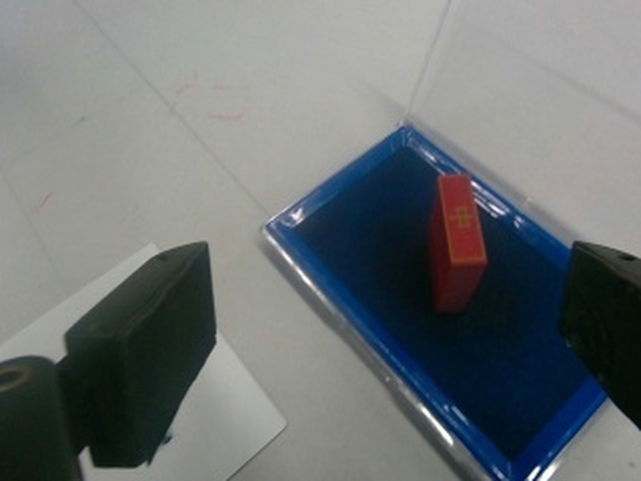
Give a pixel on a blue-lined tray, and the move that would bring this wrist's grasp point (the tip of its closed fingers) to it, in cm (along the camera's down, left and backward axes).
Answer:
(395, 331), offset (2.7, -1.1, -4.5)

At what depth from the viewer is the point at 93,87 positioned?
0.880ft

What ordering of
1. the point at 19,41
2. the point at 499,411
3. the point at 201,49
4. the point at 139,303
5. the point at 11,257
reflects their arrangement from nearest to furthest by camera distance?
1. the point at 139,303
2. the point at 499,411
3. the point at 11,257
4. the point at 201,49
5. the point at 19,41

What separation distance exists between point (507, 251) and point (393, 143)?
7.0 cm

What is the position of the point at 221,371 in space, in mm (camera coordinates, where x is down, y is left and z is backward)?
(52, 39, -174)

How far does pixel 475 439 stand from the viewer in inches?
5.39

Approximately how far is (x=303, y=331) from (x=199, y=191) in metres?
0.091

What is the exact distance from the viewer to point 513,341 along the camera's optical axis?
15.0cm

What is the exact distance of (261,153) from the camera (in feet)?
0.745

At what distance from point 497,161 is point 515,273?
6.8 centimetres

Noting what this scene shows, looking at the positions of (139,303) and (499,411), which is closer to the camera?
(139,303)

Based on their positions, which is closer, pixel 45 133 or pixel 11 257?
pixel 11 257

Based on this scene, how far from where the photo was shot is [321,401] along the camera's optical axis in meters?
0.164

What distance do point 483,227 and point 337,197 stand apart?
6.2 cm

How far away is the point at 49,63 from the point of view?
0.284m

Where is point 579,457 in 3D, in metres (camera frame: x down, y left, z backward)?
(0.075, -0.089, -0.143)

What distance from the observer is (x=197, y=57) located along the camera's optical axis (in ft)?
0.887

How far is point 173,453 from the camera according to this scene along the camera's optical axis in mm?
162

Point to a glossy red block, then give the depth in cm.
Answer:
[455, 241], 12.6 cm
